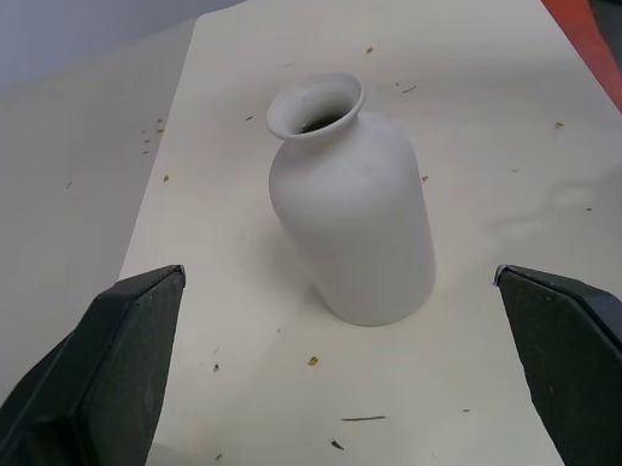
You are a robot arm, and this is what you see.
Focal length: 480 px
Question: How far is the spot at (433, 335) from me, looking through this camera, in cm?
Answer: It's 27.4 centimeters away.

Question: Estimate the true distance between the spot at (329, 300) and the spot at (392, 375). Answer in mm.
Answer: Somewhere around 56 millimeters.

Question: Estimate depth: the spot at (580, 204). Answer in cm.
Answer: Its depth is about 29.7 centimeters.

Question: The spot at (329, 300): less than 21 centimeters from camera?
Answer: Nope

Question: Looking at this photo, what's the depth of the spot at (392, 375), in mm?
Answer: I'd estimate 267 millimeters.

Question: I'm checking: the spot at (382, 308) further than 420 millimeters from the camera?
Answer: Nope

